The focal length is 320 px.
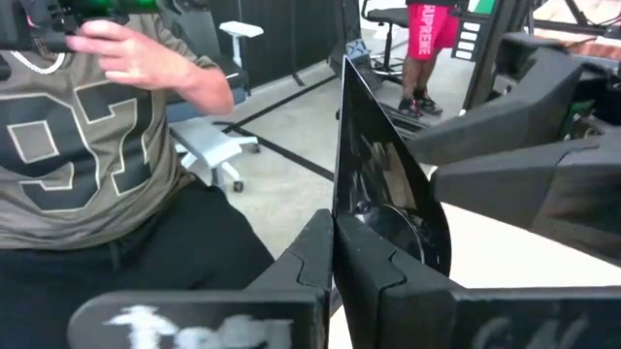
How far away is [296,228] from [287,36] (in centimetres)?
221.7

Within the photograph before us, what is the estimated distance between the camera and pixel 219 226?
706 mm

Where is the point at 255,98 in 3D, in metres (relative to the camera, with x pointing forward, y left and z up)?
(3.012, 0.496, 0.722)

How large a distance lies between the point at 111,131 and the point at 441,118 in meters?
2.488

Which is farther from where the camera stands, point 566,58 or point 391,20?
point 391,20

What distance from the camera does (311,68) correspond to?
3543 millimetres

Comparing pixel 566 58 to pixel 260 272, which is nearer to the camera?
pixel 566 58

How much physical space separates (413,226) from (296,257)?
78 mm

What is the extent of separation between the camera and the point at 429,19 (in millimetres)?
2146

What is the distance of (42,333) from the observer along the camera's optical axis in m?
0.501

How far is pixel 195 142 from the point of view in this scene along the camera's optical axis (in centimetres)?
85.0

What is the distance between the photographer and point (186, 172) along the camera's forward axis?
817 mm

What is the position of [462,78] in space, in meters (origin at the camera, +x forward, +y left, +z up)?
(3.165, -1.563, 0.970)

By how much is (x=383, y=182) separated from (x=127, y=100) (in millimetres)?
639

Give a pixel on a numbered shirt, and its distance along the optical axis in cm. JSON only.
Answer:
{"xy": [78, 144], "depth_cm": 56.5}

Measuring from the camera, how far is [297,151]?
7.290 ft

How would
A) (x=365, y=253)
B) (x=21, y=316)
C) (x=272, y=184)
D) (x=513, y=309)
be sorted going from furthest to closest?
(x=272, y=184) > (x=21, y=316) > (x=365, y=253) > (x=513, y=309)

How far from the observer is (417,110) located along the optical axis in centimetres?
267.3
